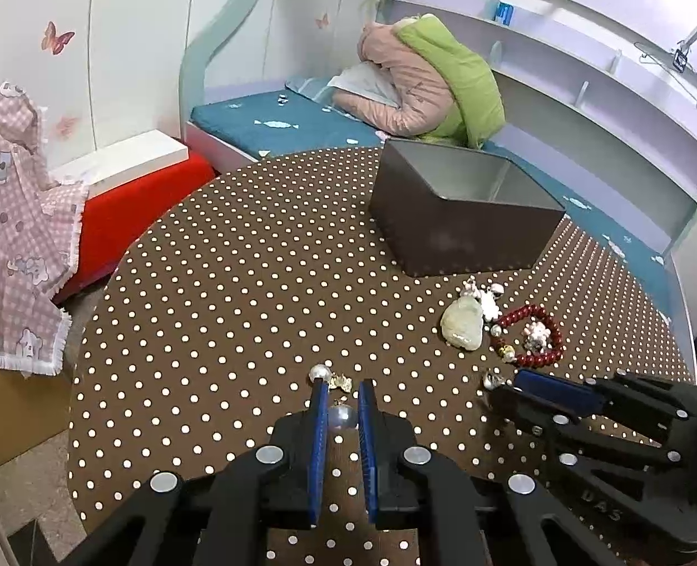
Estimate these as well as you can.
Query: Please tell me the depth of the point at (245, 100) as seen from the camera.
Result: I'd estimate 130.3 centimetres.
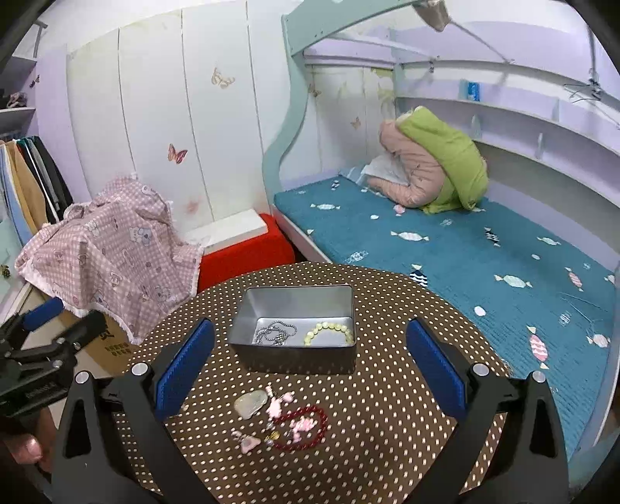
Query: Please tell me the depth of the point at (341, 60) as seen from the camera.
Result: I'd estimate 123.6 centimetres.
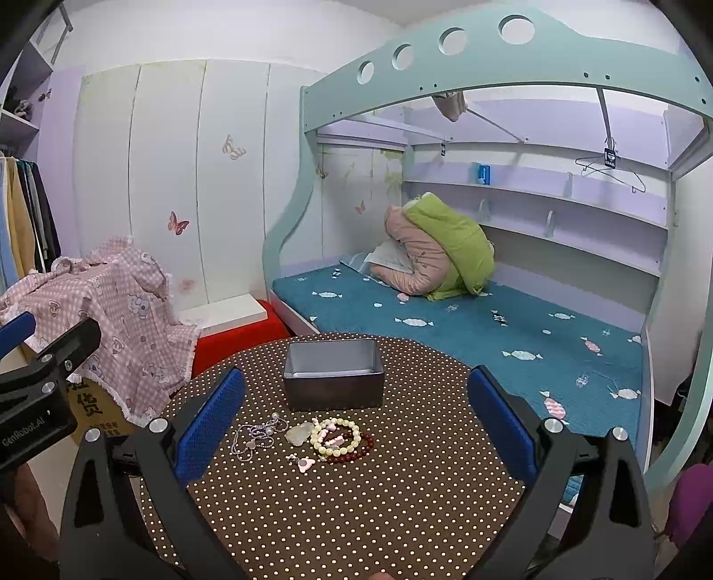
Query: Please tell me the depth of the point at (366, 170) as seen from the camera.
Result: I'd estimate 185.1 centimetres.
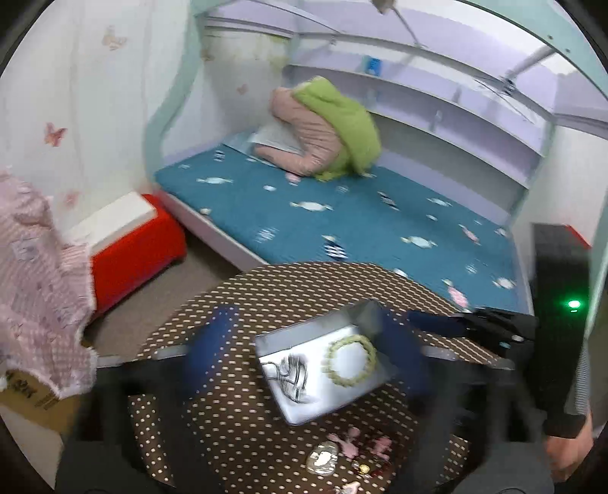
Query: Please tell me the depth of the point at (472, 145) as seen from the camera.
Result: I'd estimate 106.4 centimetres.
